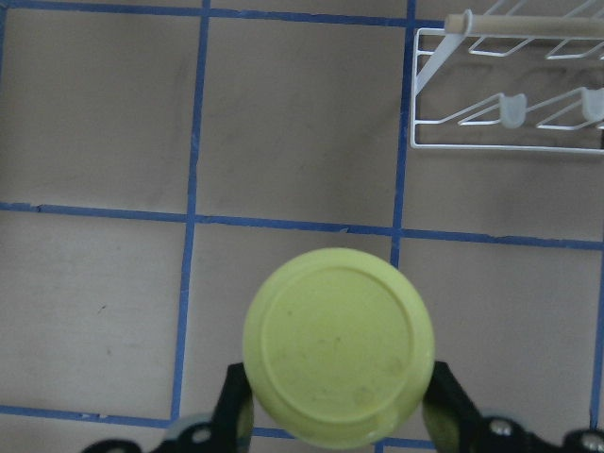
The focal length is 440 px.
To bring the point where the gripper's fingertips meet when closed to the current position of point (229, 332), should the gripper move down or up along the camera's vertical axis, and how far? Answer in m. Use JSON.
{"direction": "down", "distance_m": 0.065}

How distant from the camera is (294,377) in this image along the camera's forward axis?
12.8cm

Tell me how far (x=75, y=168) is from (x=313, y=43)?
31.4cm

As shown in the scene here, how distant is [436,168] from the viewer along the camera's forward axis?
1.642ft

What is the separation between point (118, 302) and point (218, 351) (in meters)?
0.130

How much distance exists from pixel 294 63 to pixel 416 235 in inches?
9.51

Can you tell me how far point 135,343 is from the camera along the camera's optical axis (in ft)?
1.680

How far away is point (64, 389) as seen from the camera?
1.688 feet

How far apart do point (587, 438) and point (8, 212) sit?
591 mm

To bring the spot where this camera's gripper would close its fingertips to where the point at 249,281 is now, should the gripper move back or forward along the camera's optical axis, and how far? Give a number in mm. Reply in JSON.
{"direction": "forward", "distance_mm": 348}

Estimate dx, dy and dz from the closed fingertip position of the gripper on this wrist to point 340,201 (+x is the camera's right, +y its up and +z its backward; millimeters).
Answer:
(30, 86, -344)

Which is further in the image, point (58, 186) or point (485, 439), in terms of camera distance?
point (58, 186)

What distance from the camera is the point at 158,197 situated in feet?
1.676

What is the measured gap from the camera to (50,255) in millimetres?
515

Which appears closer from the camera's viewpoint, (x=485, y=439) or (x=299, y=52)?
(x=485, y=439)

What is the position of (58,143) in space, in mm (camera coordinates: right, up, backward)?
(-289, 97, -514)

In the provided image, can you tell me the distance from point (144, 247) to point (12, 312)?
17.7 cm

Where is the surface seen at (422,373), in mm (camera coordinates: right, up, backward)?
(36, -44, -132)

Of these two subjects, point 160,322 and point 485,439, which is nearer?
point 485,439

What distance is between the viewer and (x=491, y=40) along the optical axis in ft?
1.630

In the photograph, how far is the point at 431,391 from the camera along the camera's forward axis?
141mm

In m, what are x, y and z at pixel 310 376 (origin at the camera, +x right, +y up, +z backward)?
(0.002, -0.044, -0.128)

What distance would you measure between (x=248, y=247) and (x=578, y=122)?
1.313 ft

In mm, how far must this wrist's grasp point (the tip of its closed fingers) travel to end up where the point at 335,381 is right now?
35

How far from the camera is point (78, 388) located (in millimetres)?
514
